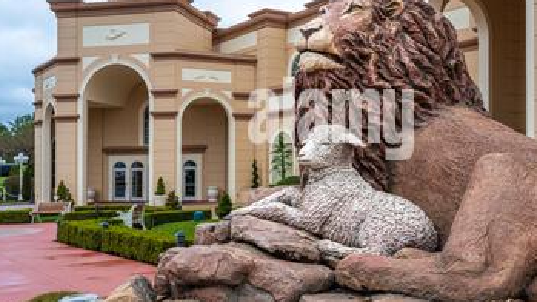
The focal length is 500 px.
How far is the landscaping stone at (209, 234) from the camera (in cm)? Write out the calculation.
Edge pixels: (194, 234), (230, 230)
Actual size ≈ 25.0 cm
Apparent size = √((230 - 194)² + (234 - 230)²) = 36 px
Depth = focal length · actual size / apparent size = 500 · 25.0 / 36 = 347.2 cm
